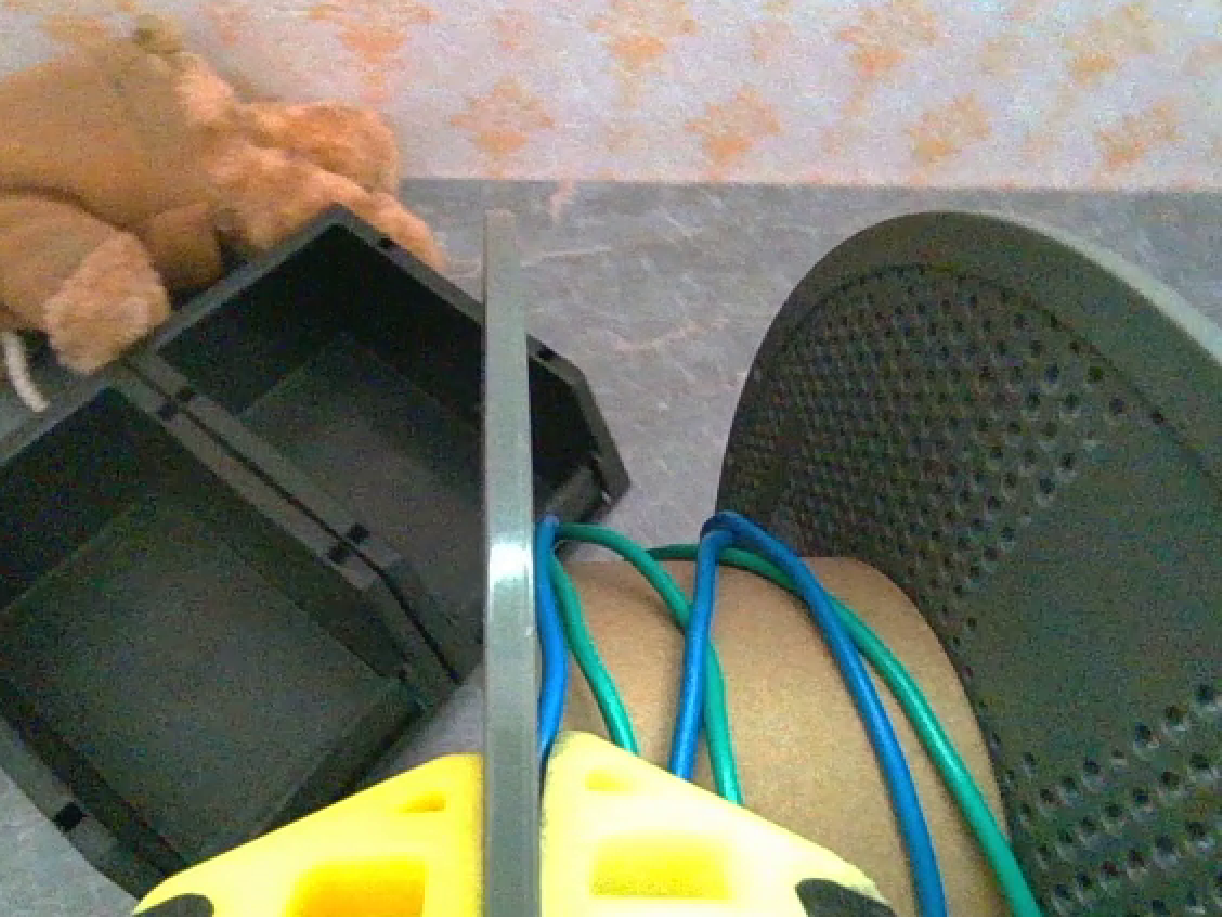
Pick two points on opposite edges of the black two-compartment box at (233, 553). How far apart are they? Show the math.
Physical size ≈ 17.9 cm
Edges: (105, 374), (380, 758)
Size in pixels = sqrt((380 - 105)^2 + (758 - 374)^2) = 472 px
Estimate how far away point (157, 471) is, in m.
0.373
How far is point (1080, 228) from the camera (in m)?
0.567
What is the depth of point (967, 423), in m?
0.131
